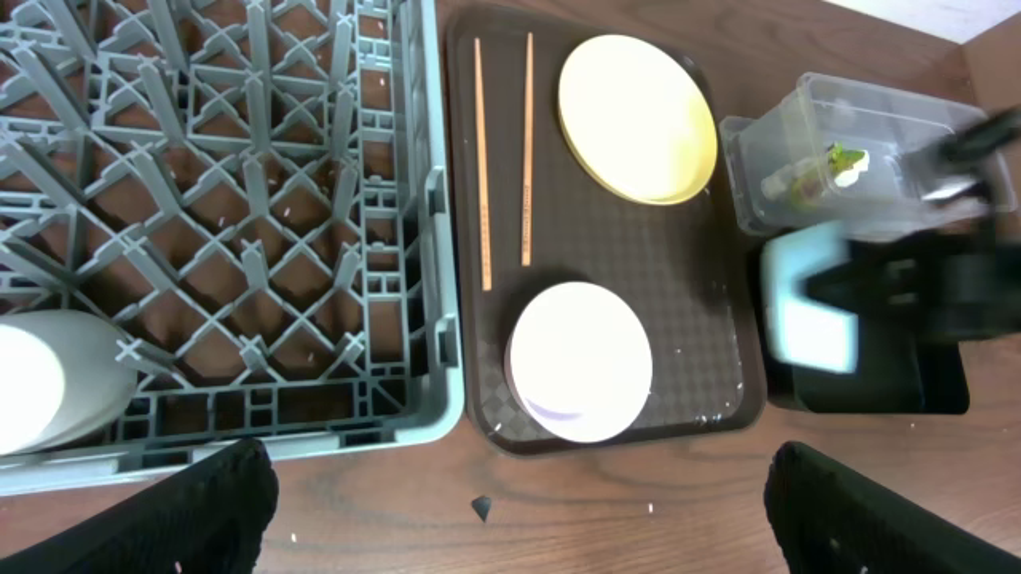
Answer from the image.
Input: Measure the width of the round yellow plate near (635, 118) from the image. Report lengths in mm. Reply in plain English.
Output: The physical width of the round yellow plate near (635, 118) comes out to 188 mm.
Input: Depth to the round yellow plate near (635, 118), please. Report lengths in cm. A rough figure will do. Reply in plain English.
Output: Relative to the camera, the round yellow plate near (635, 118) sits at a depth of 53 cm.
